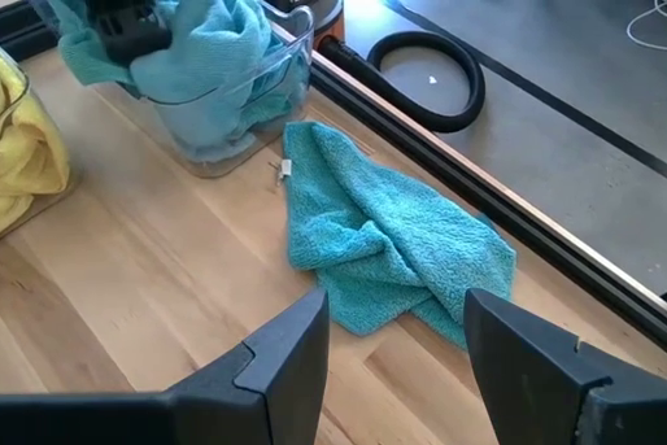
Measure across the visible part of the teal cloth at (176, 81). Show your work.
True size ~ 20.2 cm
Edges: (79, 81), (306, 81)
Size in the image = 306 - 79 = 227 px
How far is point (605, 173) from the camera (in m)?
1.585
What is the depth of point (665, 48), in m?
2.013
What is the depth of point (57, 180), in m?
0.382
